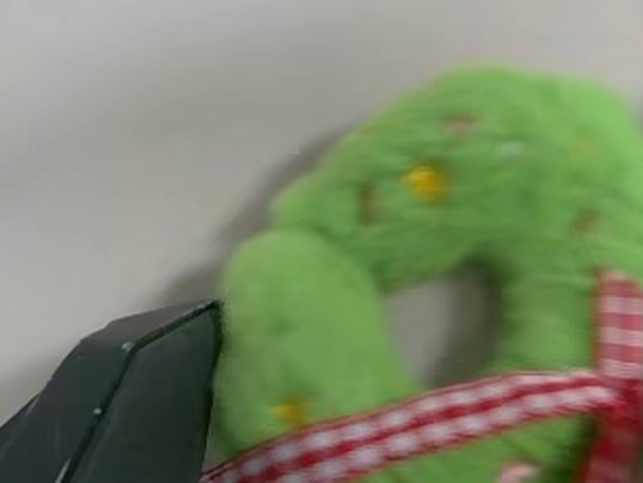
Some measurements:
How far off is the small green plush wreath at pixel (456, 327) from whoever took this picture? Roughly is fine. Reply in plain English. Looks like 11 centimetres.
What is the true 3D distance from the small green plush wreath at pixel (456, 327) to point (317, 308)? Roughly is fine. Reply in plain English. My estimate is 2 centimetres.
distance from camera to point (317, 308)? Roughly is fine. Reply in plain English. 10 centimetres, roughly.
Please tell me whether point (230, 241) or point (606, 336) is farther from the camera. Reply in plain English. Point (230, 241) is more distant.
the depth at point (639, 296)? Roughly is fine. Reply in plain English. Point (639, 296) sits about 10 centimetres away.
So how far is point (618, 376) from point (260, 349)? Roughly is fine. Reply in plain English. roughly 4 centimetres
depth from camera for point (618, 376)
Roughly is fine. Reply in plain English. Its depth is about 9 centimetres.
please estimate depth for point (182, 361)
Roughly is fine. Reply in plain English. Its depth is about 9 centimetres.
